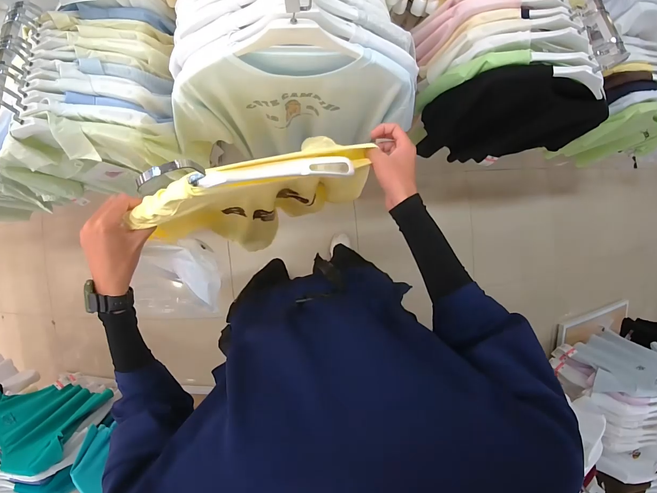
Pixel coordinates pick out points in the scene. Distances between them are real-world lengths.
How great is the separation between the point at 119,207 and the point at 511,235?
1799 millimetres

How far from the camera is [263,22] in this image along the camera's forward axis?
14.18 inches

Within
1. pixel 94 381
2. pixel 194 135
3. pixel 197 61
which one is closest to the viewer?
pixel 197 61

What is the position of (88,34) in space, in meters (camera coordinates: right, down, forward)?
(-0.428, -0.390, 0.384)

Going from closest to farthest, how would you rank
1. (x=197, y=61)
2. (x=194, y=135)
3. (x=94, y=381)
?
(x=197, y=61), (x=194, y=135), (x=94, y=381)

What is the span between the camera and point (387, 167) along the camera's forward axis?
0.424m

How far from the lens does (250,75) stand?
1.530 feet

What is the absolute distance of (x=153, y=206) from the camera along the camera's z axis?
1.074 feet

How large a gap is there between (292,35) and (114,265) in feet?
1.204

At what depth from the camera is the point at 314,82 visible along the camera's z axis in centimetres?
51.8

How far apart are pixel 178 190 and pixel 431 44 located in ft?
1.988

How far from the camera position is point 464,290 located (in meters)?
0.441

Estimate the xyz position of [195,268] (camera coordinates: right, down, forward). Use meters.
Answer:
(-0.187, 0.033, 0.439)

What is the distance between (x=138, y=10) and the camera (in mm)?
435

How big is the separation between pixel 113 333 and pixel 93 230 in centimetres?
14.3

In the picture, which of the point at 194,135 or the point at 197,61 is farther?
the point at 194,135

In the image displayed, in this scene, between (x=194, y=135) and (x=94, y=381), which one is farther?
(x=94, y=381)

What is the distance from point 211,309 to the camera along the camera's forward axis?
496mm

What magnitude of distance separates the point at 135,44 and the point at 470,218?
5.294 ft

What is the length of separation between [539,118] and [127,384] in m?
0.928

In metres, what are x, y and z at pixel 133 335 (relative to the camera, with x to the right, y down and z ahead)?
(-0.253, 0.123, 0.367)

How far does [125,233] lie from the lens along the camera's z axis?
33.0 cm
